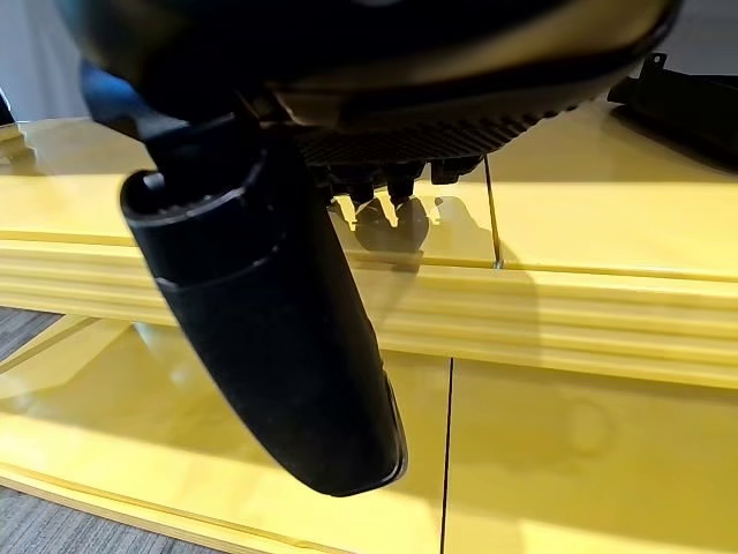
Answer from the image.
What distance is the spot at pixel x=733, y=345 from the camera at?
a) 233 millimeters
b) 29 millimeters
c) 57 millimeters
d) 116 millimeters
d
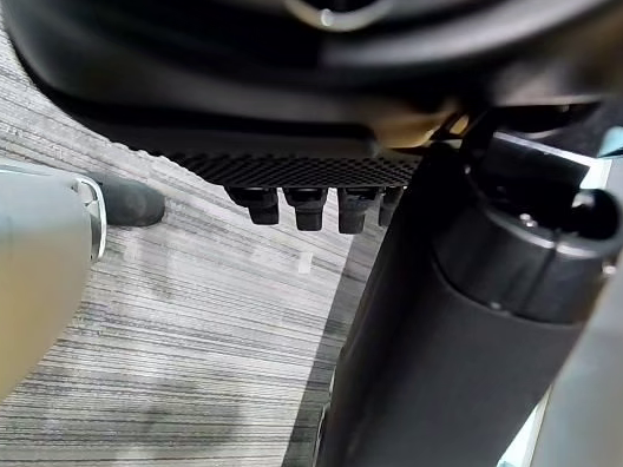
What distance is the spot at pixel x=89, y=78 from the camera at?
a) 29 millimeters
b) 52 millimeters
b
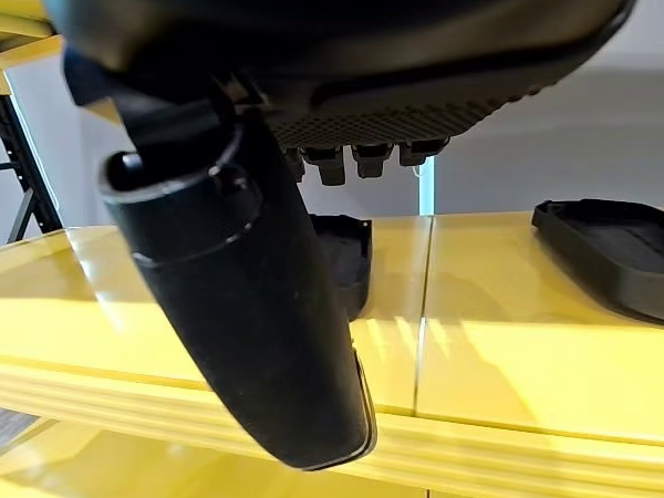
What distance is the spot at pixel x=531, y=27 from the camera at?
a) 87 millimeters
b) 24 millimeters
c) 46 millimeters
c
